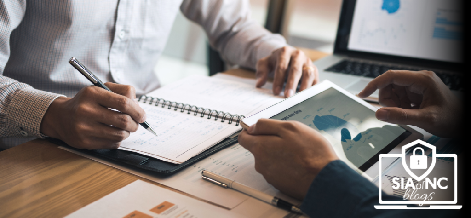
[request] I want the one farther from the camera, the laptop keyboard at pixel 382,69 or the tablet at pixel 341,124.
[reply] the laptop keyboard
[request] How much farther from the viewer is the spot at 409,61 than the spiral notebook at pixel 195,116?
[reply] 218 mm
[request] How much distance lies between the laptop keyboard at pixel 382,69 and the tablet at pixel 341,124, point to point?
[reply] 325 mm
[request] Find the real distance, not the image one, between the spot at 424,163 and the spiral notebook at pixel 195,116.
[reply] 264 mm
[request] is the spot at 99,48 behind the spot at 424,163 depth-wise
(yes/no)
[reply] yes
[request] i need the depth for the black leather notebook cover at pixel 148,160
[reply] 404 mm
